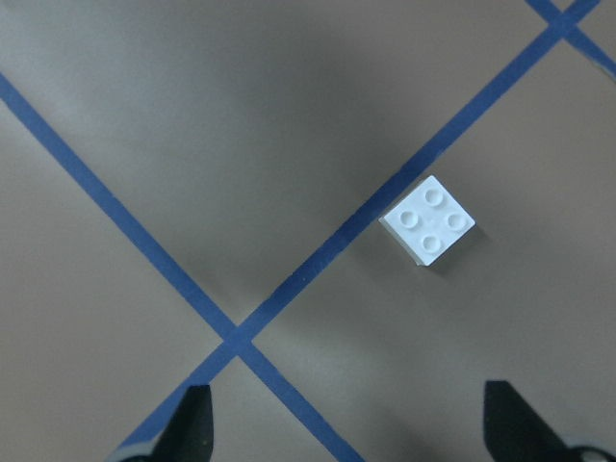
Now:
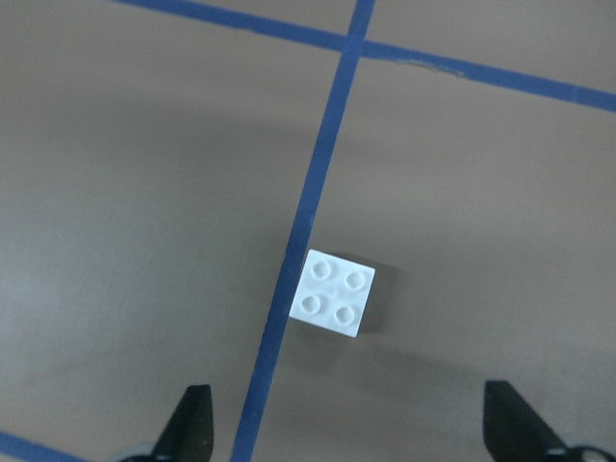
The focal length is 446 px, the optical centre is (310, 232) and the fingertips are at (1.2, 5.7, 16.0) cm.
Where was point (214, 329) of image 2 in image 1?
[308, 194]
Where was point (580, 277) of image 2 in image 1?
out of view
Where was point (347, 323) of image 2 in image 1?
[428, 251]
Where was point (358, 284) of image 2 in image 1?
[455, 226]
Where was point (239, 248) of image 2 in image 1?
[364, 142]
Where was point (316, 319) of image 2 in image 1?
[405, 233]
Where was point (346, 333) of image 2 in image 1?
[421, 258]
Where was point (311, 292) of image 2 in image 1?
[414, 209]
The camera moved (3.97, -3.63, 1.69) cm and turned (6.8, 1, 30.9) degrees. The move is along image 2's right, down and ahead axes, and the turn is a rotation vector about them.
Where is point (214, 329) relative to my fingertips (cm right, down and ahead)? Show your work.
Match in image 1: (308, 194)
Lens distortion: small
With the camera's turn undone = (308, 194) rotated by (-6.8, -1, -30.9) degrees = (295, 253)
Disparity in x = 295 - 214 = 81 px
Pixels from centre = 295 - 310 = -15 px
Depth = (focal length × move right - pixels from centre × move ahead) / disparity = (446 × 3.97 - (-15) × 1.69) / 81 = (1770.62 - (-25.35)) / 81 = 1795.97 / 81 = 22.2 cm
Right of the camera = (x - centre x) × depth / focal length = (214 - 310) × 22.2 / 446 = -4.8 cm
Down from the camera = (y - centre y) × depth / focal length = (329 - 232) × 22.2 / 446 = 4.8 cm
From the fingertips = (right, down, depth) - fingertips = (-4.8, 4.8, 22.2) - (1.2, 5.7, 16.0) = (-6.0, -0.9, 6.2) cm
Would closing now pinch that exact spot? no
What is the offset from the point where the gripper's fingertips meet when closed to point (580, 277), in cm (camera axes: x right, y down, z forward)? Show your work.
Match in image 1: out of view, so can't triangulate
Depth ≈ 21.5 cm
Right of the camera = (x - centre x) × depth / focal length = (580 - 310) × 21.5 / 446 = 13.0 cm
Down from the camera = (y - centre y) × depth / focal length = (277 - 232) × 21.5 / 446 = 2.2 cm
From the fingertips = (right, down, depth) - fingertips = (13.0, 2.2, 21.5) - (1.2, 5.7, 16.0) = (11.8, -3.5, 5.5) cm
Would closing now pinch that exact spot? no
